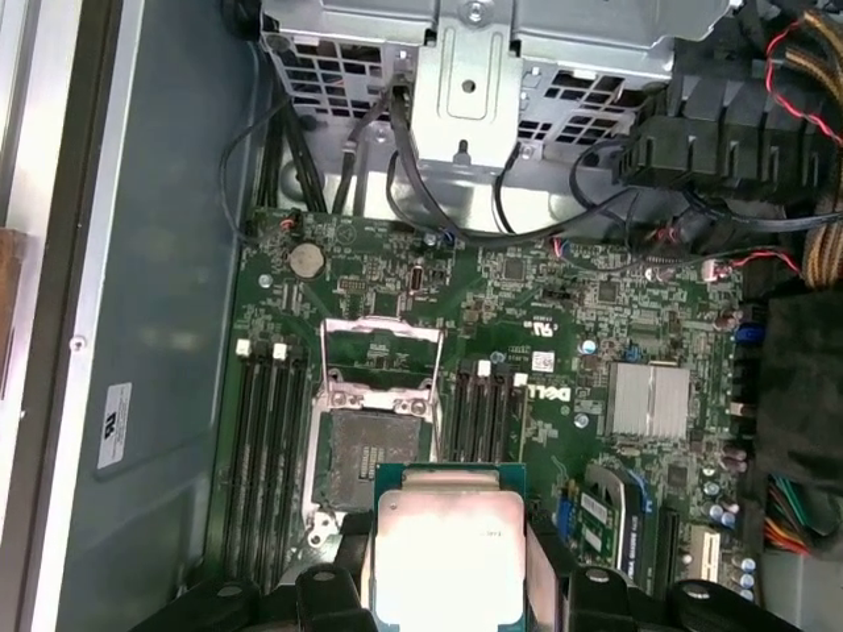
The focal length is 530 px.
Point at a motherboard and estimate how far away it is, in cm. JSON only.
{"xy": [390, 342], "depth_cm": 30.9}
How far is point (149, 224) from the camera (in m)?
0.198
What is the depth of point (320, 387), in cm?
30.4
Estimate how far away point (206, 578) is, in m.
0.294
